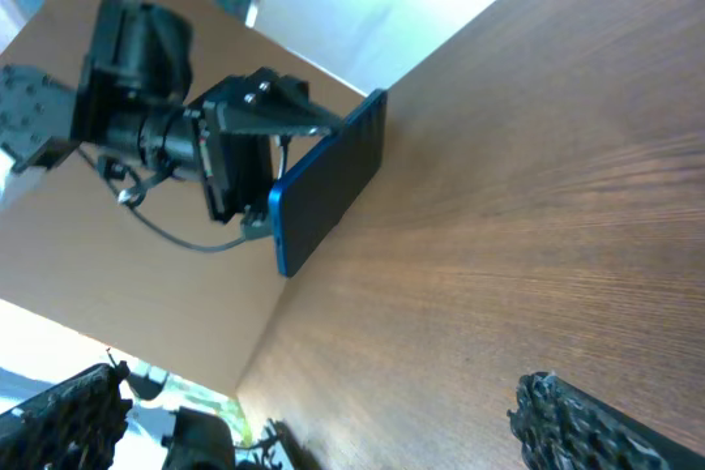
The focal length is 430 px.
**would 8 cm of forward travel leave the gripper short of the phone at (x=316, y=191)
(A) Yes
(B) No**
(A)

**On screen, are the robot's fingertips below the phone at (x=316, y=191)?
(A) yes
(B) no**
(A)

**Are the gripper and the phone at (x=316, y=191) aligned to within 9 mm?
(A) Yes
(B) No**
(B)

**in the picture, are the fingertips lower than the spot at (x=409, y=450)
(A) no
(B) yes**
(A)

